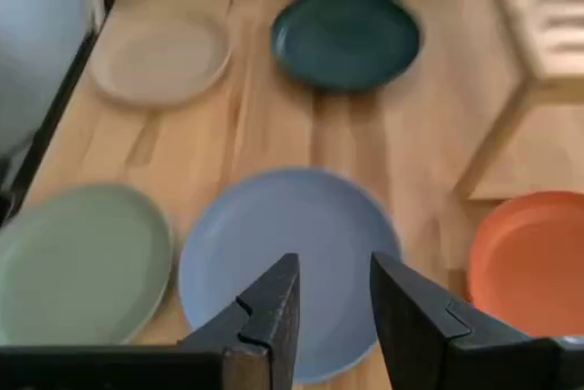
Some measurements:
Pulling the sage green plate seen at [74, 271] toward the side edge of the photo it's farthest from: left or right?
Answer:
Right
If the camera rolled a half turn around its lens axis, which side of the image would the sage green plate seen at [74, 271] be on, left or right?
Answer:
Right
